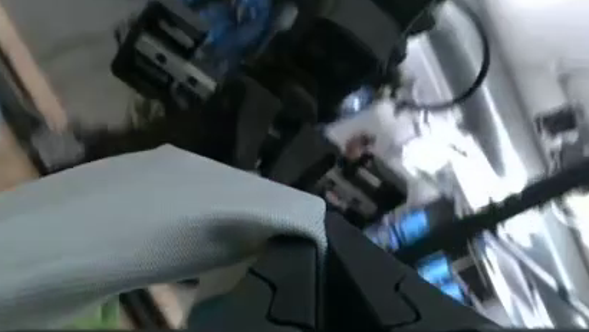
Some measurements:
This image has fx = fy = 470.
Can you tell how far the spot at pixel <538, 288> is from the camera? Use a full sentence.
The distance from the camera to the spot at pixel <538, 288> is 4.69 m.
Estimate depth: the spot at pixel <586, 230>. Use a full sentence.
Along the camera's viewing axis, the spot at pixel <586, 230> is 4.42 m out.
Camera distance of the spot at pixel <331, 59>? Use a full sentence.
Measured from the camera, the spot at pixel <331, 59> is 0.26 m away.
